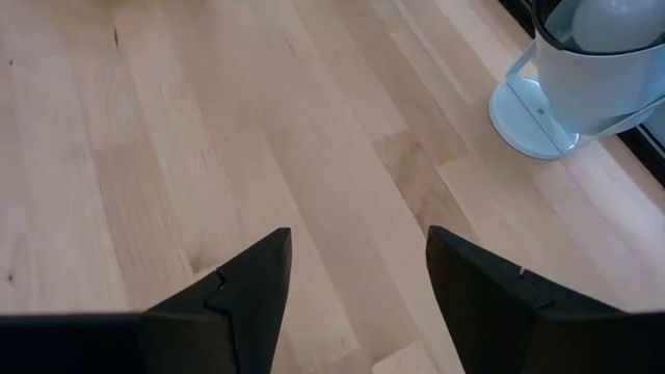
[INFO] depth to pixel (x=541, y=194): 34 centimeters.
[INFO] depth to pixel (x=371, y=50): 39 centimeters.
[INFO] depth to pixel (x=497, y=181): 34 centimeters.
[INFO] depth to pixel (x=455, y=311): 9 centimeters.
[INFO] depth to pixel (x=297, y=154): 31 centimeters.
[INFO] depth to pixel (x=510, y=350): 7 centimeters.
